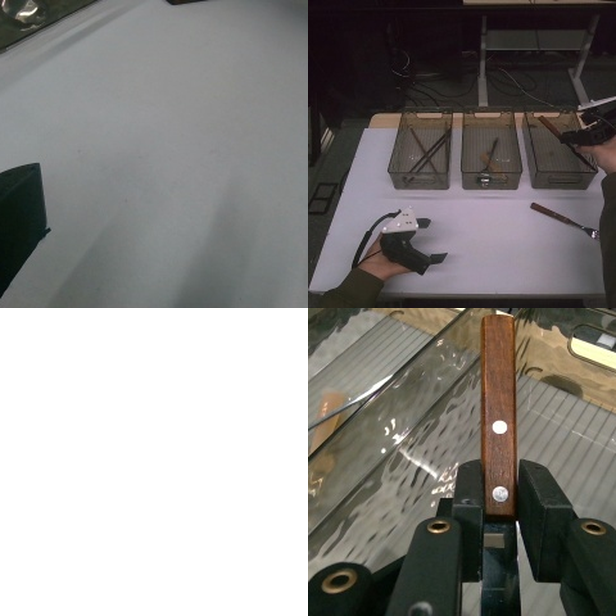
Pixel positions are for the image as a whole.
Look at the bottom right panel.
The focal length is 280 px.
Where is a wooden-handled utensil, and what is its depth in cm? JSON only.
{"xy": [498, 410], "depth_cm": 9.8}
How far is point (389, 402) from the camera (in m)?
0.191
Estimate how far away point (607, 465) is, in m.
0.224
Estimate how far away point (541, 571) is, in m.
0.076
